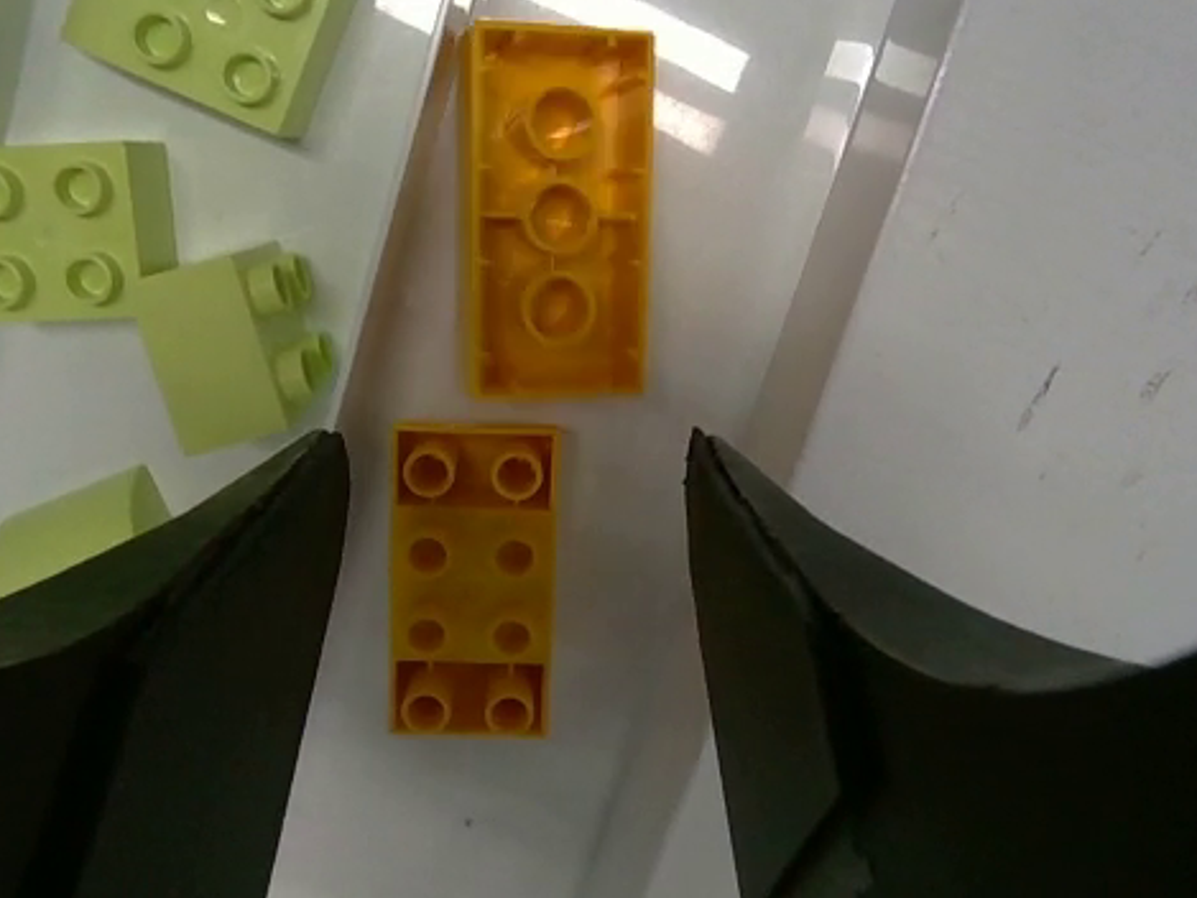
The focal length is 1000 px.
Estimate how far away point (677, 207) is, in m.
0.20
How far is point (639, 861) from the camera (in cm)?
21.3
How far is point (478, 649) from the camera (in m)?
0.19
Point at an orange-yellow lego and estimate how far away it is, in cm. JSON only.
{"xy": [560, 95], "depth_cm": 17.4}
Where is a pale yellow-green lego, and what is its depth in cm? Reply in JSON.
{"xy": [195, 1], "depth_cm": 17.0}
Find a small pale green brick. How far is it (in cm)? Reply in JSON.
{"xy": [65, 223], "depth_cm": 17.7}
